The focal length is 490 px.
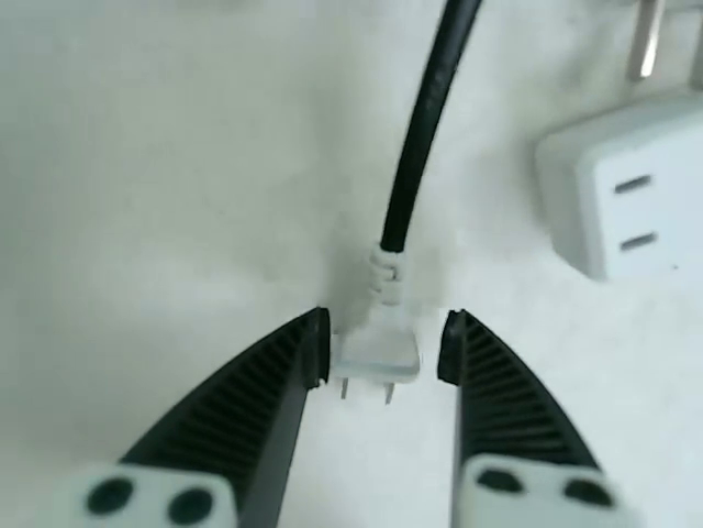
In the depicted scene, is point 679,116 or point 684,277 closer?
point 679,116

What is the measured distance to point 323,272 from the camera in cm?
12.8

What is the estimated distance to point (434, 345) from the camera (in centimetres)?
13.7

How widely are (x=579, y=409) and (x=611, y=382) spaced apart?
0.040 ft

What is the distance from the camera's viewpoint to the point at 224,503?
7.0 centimetres

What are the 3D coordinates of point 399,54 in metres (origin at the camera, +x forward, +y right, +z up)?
(0.106, 0.008, 0.045)

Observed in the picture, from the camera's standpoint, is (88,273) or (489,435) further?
(88,273)

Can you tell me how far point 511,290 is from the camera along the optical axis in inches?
5.10

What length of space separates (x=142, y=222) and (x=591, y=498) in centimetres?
11.0

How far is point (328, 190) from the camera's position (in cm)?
11.9

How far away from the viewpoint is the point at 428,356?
13.8 cm

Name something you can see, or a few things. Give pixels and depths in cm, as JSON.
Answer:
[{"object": "table", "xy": [166, 166], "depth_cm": 11.6}, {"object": "two-prong plug", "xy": [377, 350], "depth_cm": 12.3}, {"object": "outlet socket", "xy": [620, 204], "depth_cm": 9.5}]

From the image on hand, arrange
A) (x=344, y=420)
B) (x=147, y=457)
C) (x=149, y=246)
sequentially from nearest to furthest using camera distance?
(x=147, y=457), (x=149, y=246), (x=344, y=420)

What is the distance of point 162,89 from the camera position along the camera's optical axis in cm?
10.9

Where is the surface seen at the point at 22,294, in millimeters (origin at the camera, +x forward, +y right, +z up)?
(130, -89, -8)

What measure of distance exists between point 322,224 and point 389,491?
9.2cm

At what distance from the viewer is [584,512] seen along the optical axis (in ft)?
0.228

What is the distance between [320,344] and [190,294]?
37 millimetres
